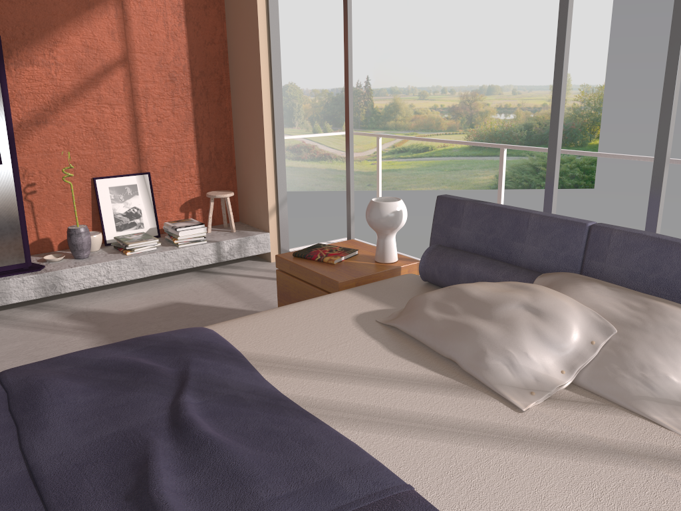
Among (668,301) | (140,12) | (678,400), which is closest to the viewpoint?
(678,400)

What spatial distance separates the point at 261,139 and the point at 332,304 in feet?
8.94

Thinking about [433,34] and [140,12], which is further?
[433,34]

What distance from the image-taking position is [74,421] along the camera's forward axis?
1673 millimetres

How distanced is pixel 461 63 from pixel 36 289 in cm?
1898

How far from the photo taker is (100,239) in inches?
183

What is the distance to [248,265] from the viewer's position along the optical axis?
5.16 m

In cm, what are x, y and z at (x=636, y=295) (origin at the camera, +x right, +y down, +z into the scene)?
(100, 14, 200)

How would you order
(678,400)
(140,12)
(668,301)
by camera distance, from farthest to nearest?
(140,12)
(668,301)
(678,400)

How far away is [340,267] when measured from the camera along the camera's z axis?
10.3 feet

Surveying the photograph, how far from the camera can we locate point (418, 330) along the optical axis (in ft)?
7.12

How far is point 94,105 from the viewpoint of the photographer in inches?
182

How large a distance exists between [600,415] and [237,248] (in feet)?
12.1

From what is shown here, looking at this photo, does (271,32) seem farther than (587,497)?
Yes

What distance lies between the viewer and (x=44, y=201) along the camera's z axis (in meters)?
4.56

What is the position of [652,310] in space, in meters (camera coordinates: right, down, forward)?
(1.01, 0.18, 1.90)

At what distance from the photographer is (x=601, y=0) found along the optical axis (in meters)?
19.8

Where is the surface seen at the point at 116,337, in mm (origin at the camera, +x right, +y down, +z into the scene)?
(-1411, 516, 3707)

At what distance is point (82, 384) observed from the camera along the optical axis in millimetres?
1868

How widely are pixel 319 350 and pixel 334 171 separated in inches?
791

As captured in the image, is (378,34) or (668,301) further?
(378,34)

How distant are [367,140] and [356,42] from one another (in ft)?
11.1

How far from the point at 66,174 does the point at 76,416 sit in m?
3.41
